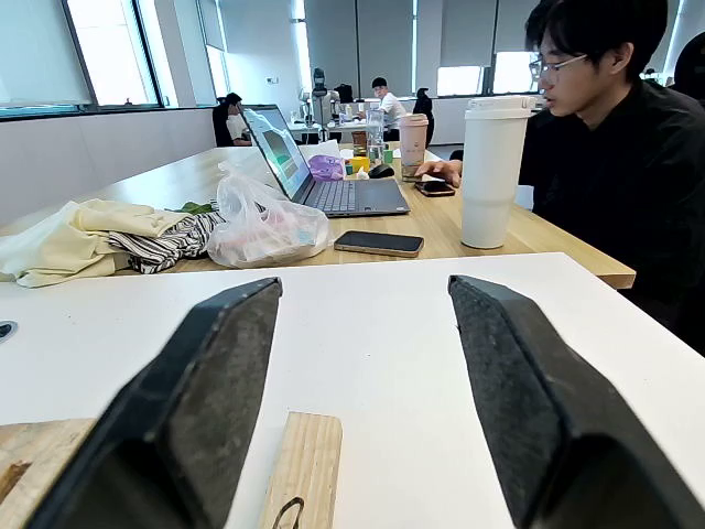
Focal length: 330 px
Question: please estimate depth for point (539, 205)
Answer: ~80.8 centimetres

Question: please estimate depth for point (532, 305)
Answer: ~7.1 centimetres

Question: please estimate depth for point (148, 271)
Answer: ~50.4 centimetres

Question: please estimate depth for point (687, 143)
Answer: ~53.4 centimetres

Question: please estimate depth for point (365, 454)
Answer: ~21.9 centimetres

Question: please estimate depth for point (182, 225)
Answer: ~57.7 centimetres

